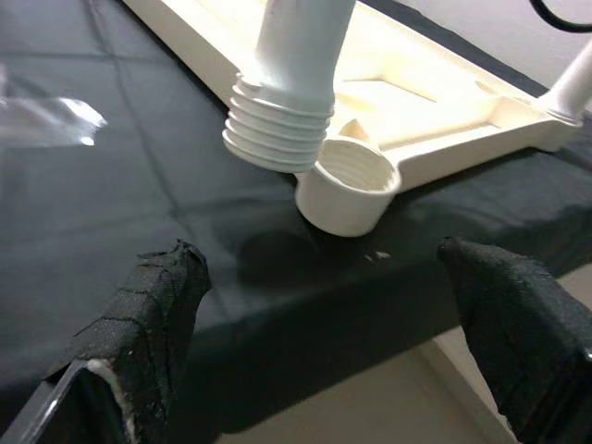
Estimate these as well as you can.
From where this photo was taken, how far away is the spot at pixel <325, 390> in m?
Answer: 0.230 m
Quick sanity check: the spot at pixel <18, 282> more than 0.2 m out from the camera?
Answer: no
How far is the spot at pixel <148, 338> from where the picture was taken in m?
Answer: 0.067 m
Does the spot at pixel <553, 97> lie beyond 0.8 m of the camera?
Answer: no
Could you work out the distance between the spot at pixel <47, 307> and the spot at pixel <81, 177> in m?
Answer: 0.077 m
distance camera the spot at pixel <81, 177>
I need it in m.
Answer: 0.188 m
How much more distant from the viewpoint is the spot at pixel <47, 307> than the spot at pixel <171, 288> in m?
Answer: 0.057 m
